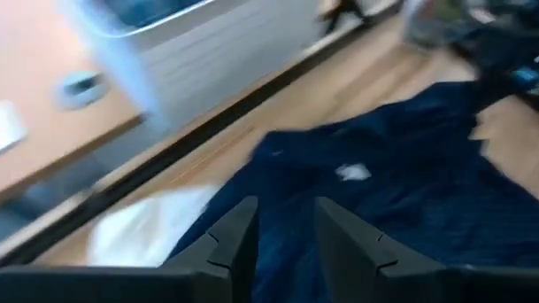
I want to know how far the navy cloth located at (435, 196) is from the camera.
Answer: approx. 444 mm
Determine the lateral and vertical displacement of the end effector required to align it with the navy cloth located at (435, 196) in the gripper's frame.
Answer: right by 257 mm / down by 146 mm
